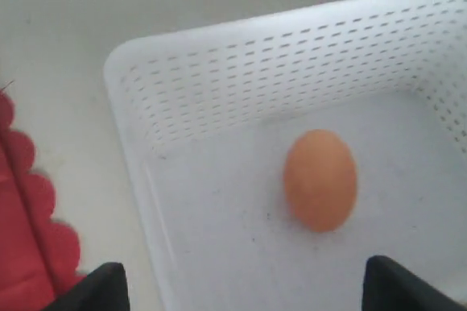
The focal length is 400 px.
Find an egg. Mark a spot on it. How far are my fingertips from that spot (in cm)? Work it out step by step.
Where the fingertips would meet: pixel (245, 289), depth ~ 12.0 cm
Egg: pixel (320, 180), depth ~ 21.8 cm
Forward = object depth - fingertip depth = 21.8 - 12.0 = 9.8 cm
Right of the fingertips ~ 4.2 cm
Down from the fingertips ~ -3.2 cm
Distance = sqrt(forward**2 + right**2 + down**2) = sqrt(9.8**2 + 4.2**2 + (-3.2)**2) = 11.1 cm
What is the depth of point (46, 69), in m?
0.284
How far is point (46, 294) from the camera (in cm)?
21.2
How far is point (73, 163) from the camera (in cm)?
25.4
